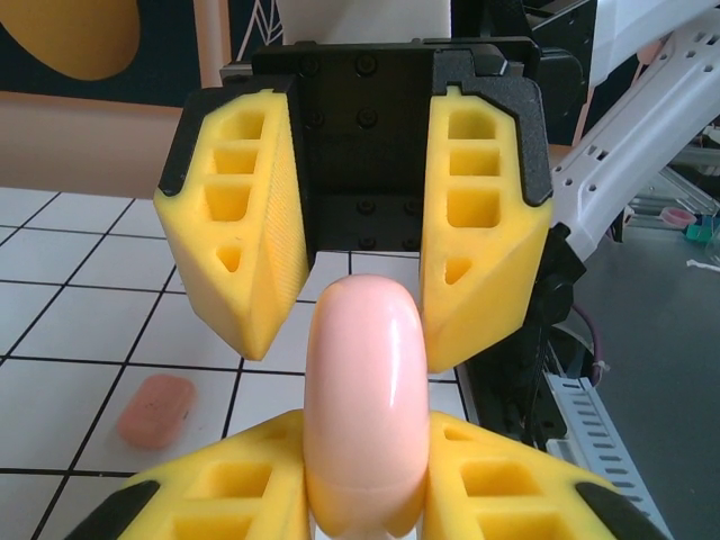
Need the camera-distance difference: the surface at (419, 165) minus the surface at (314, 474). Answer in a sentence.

Taking the surface at (314, 474) as the reference, the surface at (419, 165) is farther away by 7.6 cm.

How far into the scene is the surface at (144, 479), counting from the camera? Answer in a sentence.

The camera sees the surface at (144, 479) at a depth of 6.3 cm.

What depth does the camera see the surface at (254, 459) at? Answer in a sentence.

From the viewpoint of this photo, the surface at (254, 459) is 6.9 cm away.

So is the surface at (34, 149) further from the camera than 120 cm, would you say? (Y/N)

N.

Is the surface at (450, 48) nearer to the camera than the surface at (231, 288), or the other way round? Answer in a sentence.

Out of the surface at (231, 288) and the surface at (450, 48), closest to the camera is the surface at (231, 288).

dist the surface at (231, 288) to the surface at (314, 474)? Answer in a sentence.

The actual distance between the surface at (231, 288) and the surface at (314, 474) is close to 3.6 cm.

